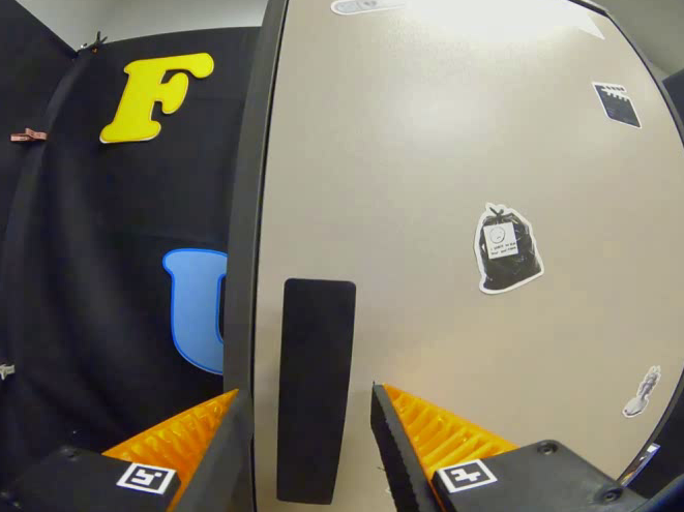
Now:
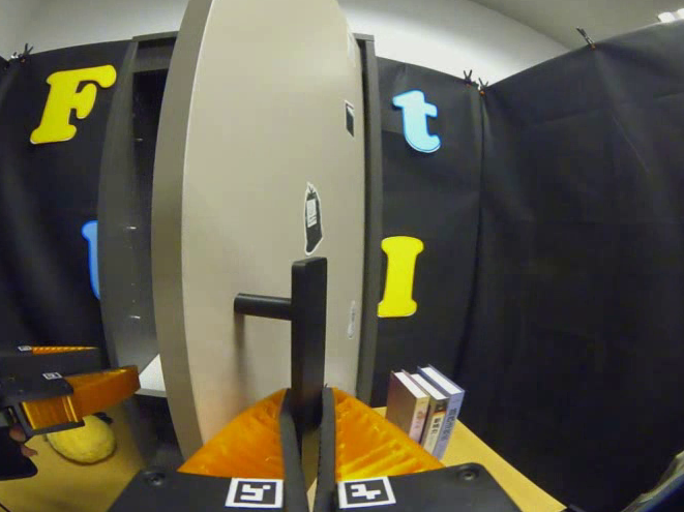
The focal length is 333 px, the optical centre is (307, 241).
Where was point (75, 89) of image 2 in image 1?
[160, 79]
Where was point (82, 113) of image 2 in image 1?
[169, 107]
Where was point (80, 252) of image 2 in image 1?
[159, 288]
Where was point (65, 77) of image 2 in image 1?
[148, 65]
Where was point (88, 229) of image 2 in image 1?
[173, 258]
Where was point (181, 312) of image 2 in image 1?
moved
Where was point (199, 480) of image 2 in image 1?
on the gripper
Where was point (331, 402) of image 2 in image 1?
on the gripper
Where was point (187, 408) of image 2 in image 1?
moved
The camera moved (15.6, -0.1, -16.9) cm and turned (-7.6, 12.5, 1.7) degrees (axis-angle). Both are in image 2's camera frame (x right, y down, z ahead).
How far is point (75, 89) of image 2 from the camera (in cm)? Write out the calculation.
Match in image 1: (160, 79)
Lens distortion: too large to triangulate
Depth ≈ 59.4 cm
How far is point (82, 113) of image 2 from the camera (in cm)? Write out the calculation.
Match in image 1: (169, 107)
Lens distortion: too large to triangulate
Depth ≈ 61.6 cm
